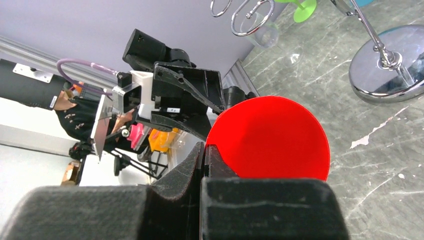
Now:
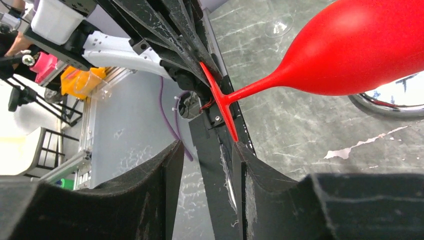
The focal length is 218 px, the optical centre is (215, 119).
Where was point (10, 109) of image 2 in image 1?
[115, 174]
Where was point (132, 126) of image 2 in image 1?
hidden
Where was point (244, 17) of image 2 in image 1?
[267, 57]
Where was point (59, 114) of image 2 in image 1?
[148, 171]
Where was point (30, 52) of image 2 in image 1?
[125, 127]
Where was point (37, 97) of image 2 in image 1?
[131, 161]
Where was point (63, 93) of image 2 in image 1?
[152, 150]
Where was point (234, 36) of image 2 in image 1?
[263, 74]
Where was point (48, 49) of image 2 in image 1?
[144, 121]
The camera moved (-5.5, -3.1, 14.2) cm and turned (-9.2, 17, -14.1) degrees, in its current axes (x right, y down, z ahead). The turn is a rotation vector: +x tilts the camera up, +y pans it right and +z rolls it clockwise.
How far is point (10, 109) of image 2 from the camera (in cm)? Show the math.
Same point in image 1: (115, 174)
Lens distortion: small
Corrected for the turn = (115, 174) rotated by (9.2, -17, 14.1) degrees = (16, 106)
Shift in x = 16 - 10 = 6 px, too small to triangulate
Depth: about 213.0 cm
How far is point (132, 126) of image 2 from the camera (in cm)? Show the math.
Same point in image 1: hidden, so can't triangulate
Depth: about 62.4 cm
